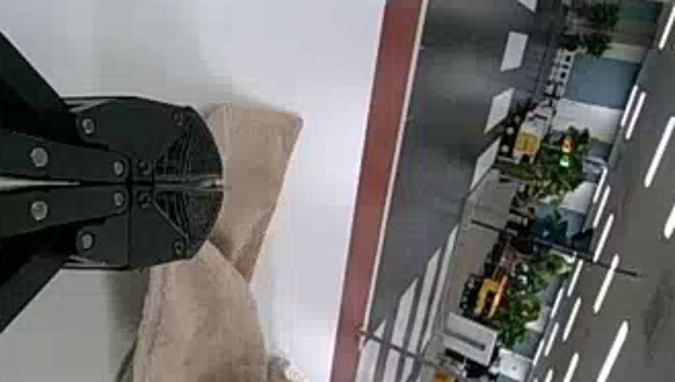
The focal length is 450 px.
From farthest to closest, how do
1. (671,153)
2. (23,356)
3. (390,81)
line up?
(671,153) → (390,81) → (23,356)

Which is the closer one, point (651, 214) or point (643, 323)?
point (643, 323)

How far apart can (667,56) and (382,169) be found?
9.676 meters

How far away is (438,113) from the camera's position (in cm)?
401.0

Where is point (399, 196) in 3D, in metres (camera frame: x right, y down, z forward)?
(0.519, 0.043, 3.695)

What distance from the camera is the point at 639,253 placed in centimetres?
667.0

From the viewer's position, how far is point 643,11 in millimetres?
11910

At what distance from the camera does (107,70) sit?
1.001 ft

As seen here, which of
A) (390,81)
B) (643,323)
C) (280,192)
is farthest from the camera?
(643,323)

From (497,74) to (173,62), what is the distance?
6.504 m

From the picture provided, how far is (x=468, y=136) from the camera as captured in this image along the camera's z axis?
223.87 inches

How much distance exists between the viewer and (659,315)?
16.281ft

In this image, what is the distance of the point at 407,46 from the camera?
9.367 feet

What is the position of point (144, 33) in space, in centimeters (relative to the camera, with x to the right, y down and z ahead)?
(-13.4, -11.0, 31.7)

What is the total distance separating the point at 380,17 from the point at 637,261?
25.704 feet

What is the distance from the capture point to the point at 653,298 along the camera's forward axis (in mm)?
5364

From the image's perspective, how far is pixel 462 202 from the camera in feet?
22.259

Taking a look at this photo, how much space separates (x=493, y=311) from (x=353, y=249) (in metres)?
7.474

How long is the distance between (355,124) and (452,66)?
11.918 ft

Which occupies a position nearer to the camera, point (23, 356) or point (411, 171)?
point (23, 356)

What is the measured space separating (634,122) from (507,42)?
23.578 feet

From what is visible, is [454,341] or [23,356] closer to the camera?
[23,356]

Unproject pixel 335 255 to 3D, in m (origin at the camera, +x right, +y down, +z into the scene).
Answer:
(-0.002, 0.102, 0.706)
